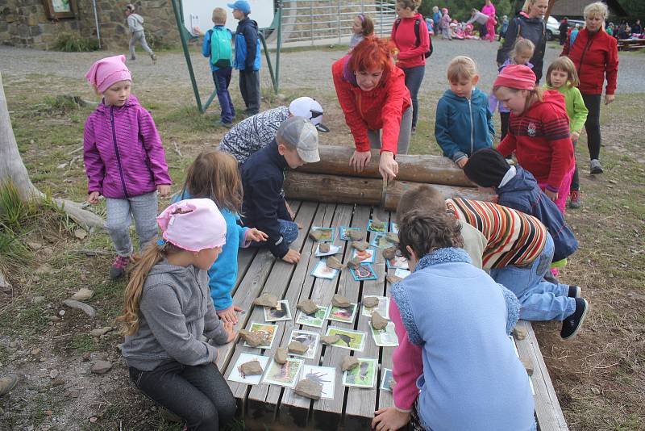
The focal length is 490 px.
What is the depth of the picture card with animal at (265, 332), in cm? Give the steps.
Opposite edges: (248, 329), (277, 329)
Actual size: about 17.4 cm
Size in the image = 277 - 248 = 29 px
Depth = focal length * actual size / size in the image = 490 * 17.4 / 29 = 294.0 cm
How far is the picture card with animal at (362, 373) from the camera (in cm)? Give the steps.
Opposite edges: (343, 373), (376, 373)
Actual size: about 17.6 cm
Size in the image = 376 - 343 = 33 px
Depth = focal length * actual size / size in the image = 490 * 17.6 / 33 = 261.3 cm
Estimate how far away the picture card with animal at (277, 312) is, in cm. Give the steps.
Opposite edges: (263, 310), (290, 310)
Actual size: about 17.2 cm
Size in the image = 290 - 263 = 27 px
Depth = focal length * actual size / size in the image = 490 * 17.2 / 27 = 312.1 cm
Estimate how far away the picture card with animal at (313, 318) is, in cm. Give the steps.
Opposite edges: (296, 316), (327, 316)
Actual size: about 18.8 cm
Size in the image = 327 - 296 = 31 px
Depth = focal length * actual size / size in the image = 490 * 18.8 / 31 = 297.2 cm
